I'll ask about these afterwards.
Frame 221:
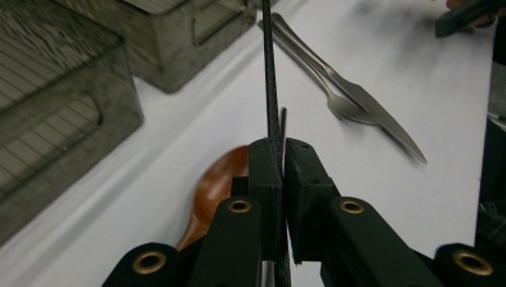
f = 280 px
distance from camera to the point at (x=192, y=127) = 234 millimetres
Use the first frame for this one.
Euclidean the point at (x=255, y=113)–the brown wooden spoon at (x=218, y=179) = 81 millimetres
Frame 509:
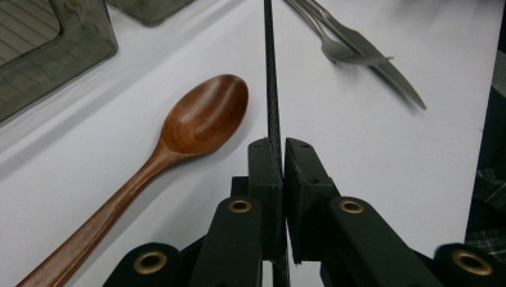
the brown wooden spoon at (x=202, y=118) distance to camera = 170 millimetres
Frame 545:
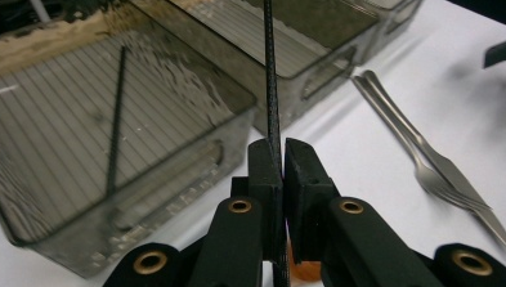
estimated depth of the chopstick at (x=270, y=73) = 150 millimetres
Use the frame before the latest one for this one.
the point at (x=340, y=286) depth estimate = 66 millimetres
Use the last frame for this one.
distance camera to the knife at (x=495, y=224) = 236 millimetres
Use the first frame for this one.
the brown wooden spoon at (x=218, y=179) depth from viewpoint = 193 millimetres
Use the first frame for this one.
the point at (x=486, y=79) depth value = 309 millimetres
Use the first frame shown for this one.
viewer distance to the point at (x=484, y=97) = 292 millimetres
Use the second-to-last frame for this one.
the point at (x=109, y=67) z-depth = 201 millimetres
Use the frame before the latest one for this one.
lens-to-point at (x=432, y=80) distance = 240 millimetres
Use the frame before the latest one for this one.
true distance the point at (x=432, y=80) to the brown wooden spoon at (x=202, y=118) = 203 millimetres
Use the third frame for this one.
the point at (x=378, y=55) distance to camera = 373 millimetres
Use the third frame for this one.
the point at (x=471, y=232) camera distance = 237 millimetres
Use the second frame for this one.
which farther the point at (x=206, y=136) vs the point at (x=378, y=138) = The point at (x=378, y=138)
